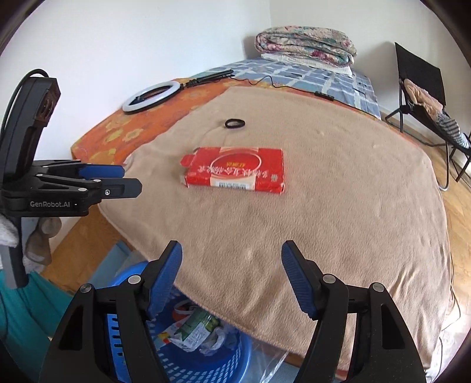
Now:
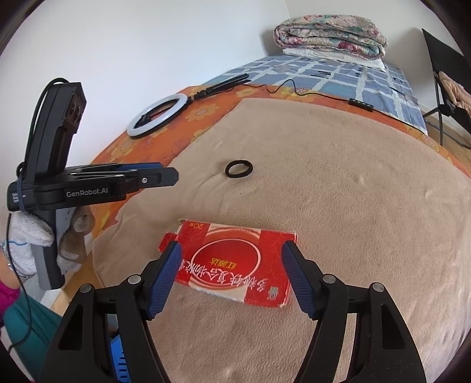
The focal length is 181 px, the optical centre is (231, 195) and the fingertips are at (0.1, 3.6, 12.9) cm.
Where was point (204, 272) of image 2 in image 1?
[221, 170]
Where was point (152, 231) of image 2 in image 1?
[168, 161]
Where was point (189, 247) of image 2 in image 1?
[206, 159]
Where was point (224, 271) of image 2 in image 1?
[237, 168]
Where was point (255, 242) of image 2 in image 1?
[255, 153]
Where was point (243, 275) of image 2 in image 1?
[251, 169]
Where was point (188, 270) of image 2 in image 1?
[209, 171]
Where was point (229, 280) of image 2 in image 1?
[241, 173]
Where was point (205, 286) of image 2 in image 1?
[224, 178]
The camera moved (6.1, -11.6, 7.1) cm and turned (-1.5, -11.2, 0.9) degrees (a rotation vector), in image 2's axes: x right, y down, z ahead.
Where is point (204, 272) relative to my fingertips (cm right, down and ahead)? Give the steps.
In image 1: (221, 170)
Lens distortion: small
With the camera's turn undone = (221, 170) rotated by (1.5, 11.2, -0.9) degrees = (256, 165)
Shift in y = 165 - 272 = -107 px
Pixels from centre = 165 - 195 = -30 px
Depth = (focal length * move down - pixels from centre * move ahead) / shift = (181 * (-11.6) - (-30) * 7.1) / (-107) = (-2099.6 - (-213)) / (-107) = -1886.6 / (-107) = 17.6 cm
Right of the camera ~ -2.9 cm
Down from the camera ~ 8.1 cm
Offset = (right, down, depth) - fingertips = (-2.9, 8.1, 17.6) - (0.1, 3.6, 12.9) = (-3.0, 4.5, 4.7) cm
Would closing now pinch that exact spot? no
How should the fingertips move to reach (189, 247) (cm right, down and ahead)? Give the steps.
In image 1: (206, 159)
Lens distortion: small
With the camera's turn undone = (206, 159) rotated by (1.5, 11.2, -0.9) degrees = (241, 154)
Shift in y = 154 - 247 = -93 px
Pixels from centre = 154 - 195 = -41 px
Depth = (focal length * move down - pixels from centre * move ahead) / shift = (181 * (-11.6) - (-41) * 7.1) / (-93) = (-2099.6 - (-291.1)) / (-93) = -1808.5 / (-93) = 19.4 cm
Right of the camera ~ -4.8 cm
Down from the camera ~ 5.8 cm
Offset = (right, down, depth) - fingertips = (-4.8, 5.8, 19.4) - (0.1, 3.6, 12.9) = (-4.9, 2.2, 6.5) cm
Would closing now pinch that exact spot? no
